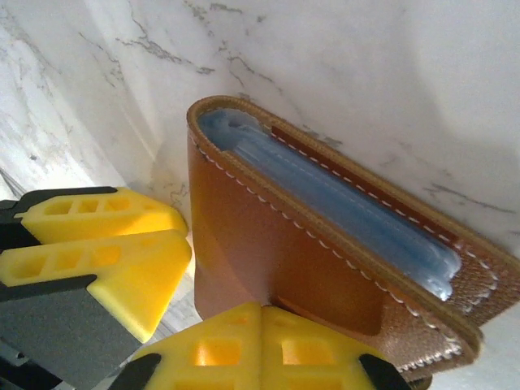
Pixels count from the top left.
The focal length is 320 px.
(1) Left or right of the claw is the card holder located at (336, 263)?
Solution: right
